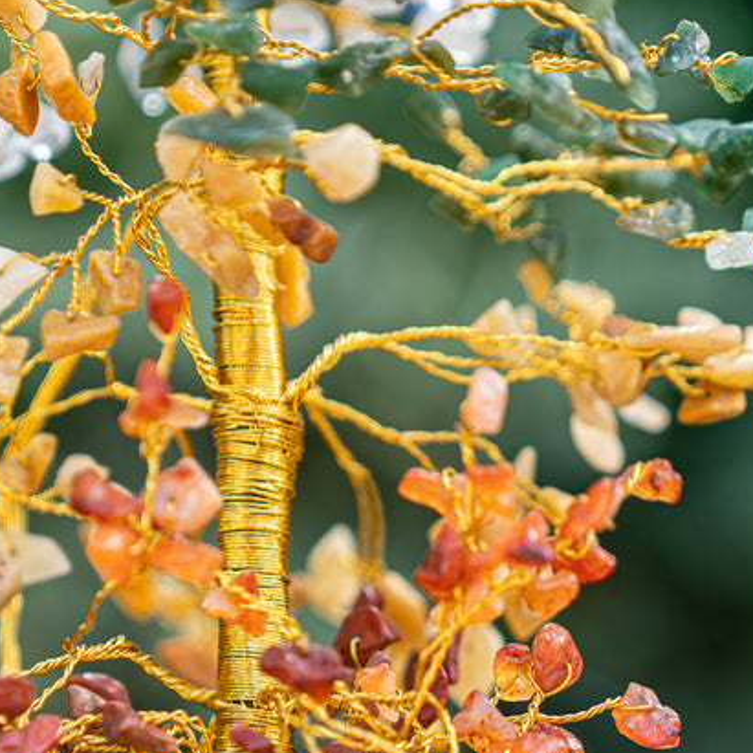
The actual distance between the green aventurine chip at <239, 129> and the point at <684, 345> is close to 4.8 centimetres.
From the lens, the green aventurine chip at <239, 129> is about 18.5 centimetres away.
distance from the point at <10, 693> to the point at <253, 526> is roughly 3.3 centimetres
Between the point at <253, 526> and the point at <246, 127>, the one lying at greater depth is the point at <253, 526>.
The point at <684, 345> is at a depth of 20.5 centimetres.
